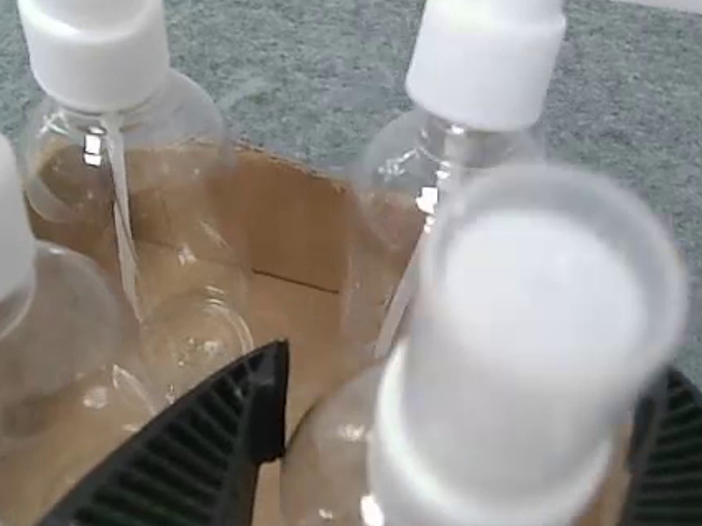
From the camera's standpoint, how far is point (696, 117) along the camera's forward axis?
282 millimetres

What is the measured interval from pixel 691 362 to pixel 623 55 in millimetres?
145

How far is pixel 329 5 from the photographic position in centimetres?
33.0

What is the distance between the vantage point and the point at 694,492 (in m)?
0.089

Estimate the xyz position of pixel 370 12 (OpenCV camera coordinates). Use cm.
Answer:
(0.9, -11.3, 32.9)

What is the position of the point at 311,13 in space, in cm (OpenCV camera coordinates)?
(-1.8, -11.2, 32.7)

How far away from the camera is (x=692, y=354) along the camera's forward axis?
0.221 meters

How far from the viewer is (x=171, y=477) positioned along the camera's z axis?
0.097 metres

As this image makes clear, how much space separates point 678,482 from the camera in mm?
90

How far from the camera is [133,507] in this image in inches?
3.61

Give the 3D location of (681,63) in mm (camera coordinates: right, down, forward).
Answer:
(138, -83, 301)

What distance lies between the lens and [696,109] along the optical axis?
11.21 inches

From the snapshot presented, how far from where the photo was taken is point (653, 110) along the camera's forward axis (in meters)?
0.284
